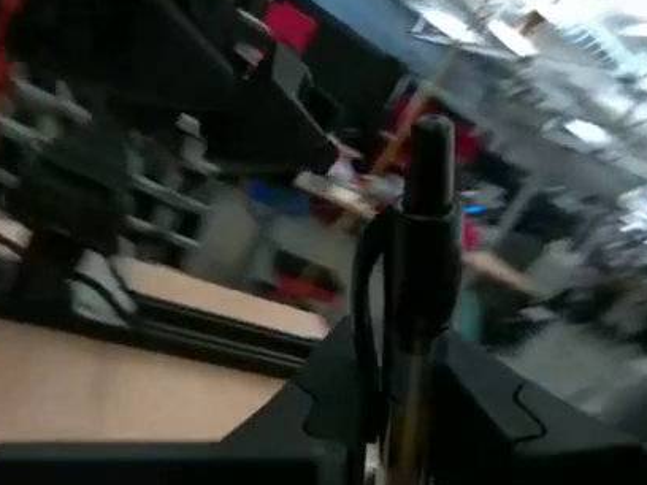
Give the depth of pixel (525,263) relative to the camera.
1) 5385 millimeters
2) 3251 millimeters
2
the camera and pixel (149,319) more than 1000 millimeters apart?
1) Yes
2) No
2
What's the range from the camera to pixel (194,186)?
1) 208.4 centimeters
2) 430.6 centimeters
1
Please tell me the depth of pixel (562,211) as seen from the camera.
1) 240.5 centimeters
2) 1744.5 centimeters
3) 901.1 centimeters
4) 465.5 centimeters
4
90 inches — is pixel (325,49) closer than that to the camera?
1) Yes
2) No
2
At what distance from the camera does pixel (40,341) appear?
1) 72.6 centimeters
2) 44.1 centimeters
2
